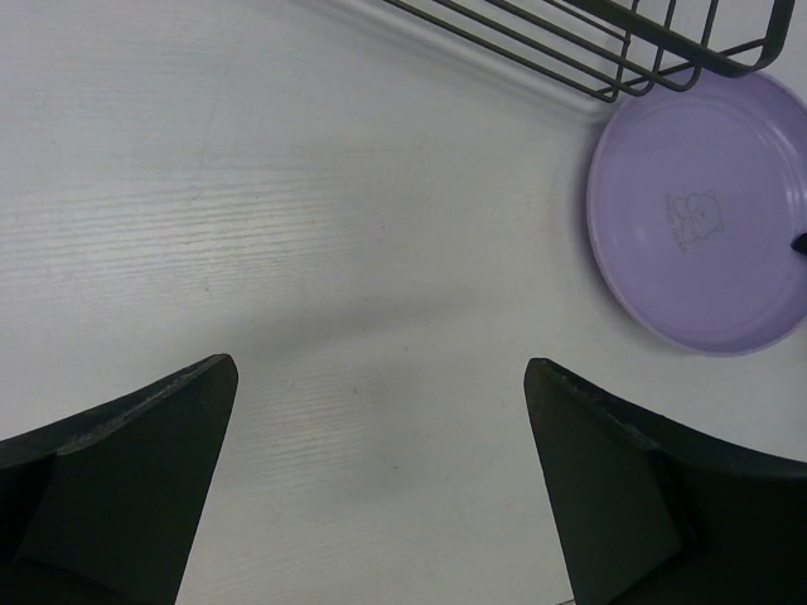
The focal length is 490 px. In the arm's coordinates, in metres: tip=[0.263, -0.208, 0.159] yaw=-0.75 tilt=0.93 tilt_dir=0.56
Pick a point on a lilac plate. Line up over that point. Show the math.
Lilac plate: pixel (706, 214)
Spot straight below the gripper: (311, 340)
Error right in the image: about 0.285 m
Error up in the image: about 0.087 m
Image right, in the arm's axes = (cos(yaw), sin(yaw)) = (cos(-0.75), sin(-0.75)) = (0.732, -0.682)
Image up, in the arm's axes = (-sin(yaw), cos(yaw)) = (0.682, 0.732)
Move = error right * image right + error up * image up = 0.285 * (0.732, -0.682) + 0.087 * (0.682, 0.732) = (0.268, -0.131) m
Goal = tip + move = (0.263, -0.208) + (0.268, -0.131) = (0.531, -0.339) m
Length of the move = sqrt(0.268^2 + (-0.131)^2) = 0.298 m
Already lined up (within 0.02 m)? 0.298 >= 0.02, so no
